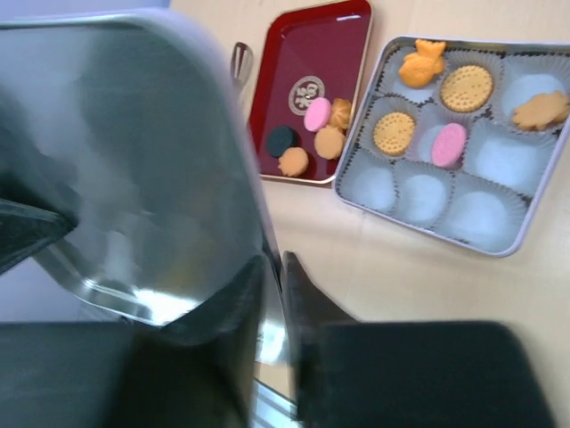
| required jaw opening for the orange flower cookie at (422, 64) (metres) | 0.040 |
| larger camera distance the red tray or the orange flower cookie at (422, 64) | red tray |
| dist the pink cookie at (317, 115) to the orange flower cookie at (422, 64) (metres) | 0.135 |
